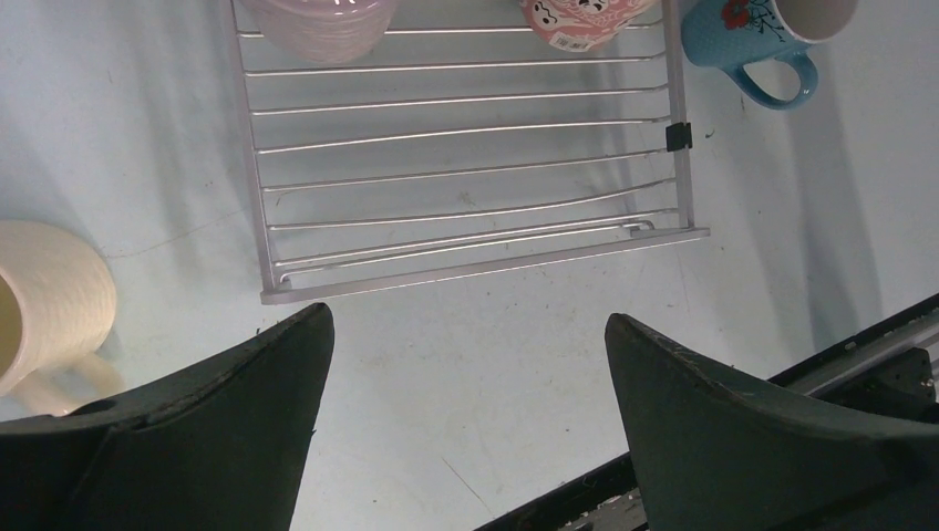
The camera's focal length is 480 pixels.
Question: If I pad the canvas so the blue floral cup near (738,32) ends up centred, which side needs the extra padding, right or left?
Answer: right

Question: Suppose the picture were reflected as in a mirror. Where would the gripper sit relative to the patterned pink cup near (578,24), left or right?
Answer: right

Question: Which word wrongly describes where the patterned pink cup near (578,24) is relative to the cream mug, left or right?
Answer: left

Question: If you had to nudge the blue floral cup near (738,32) out of the gripper's reach, which direction, right or left, in the camera frame would you nudge it?
Answer: right

Question: Would rotating the camera to the left push the cream mug further from the centre of view?
Answer: no

